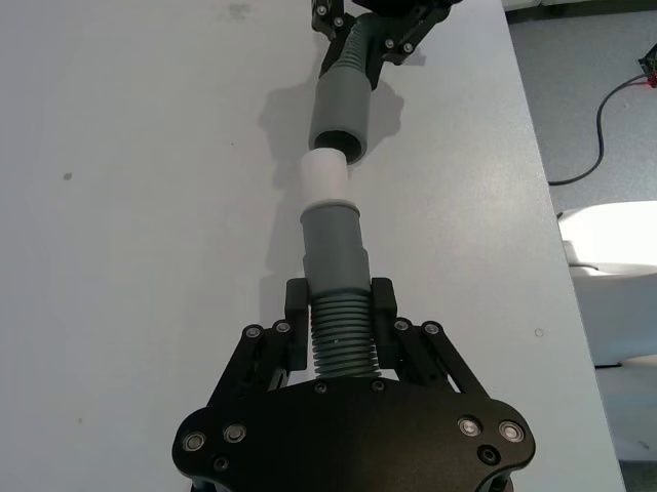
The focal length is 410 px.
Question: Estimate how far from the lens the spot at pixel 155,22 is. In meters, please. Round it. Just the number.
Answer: 0.34

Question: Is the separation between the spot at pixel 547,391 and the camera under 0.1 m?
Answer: no

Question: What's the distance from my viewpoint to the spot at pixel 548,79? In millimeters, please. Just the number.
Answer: 1212

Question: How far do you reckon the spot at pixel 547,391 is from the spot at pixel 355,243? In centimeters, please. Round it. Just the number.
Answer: 15

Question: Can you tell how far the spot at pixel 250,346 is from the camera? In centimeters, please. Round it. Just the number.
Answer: 15

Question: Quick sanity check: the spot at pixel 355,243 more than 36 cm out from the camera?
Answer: no

